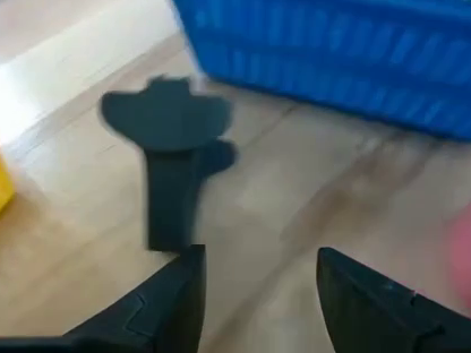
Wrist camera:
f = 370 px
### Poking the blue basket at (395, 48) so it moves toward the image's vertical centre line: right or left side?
right

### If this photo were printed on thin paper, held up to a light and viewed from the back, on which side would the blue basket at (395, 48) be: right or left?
left

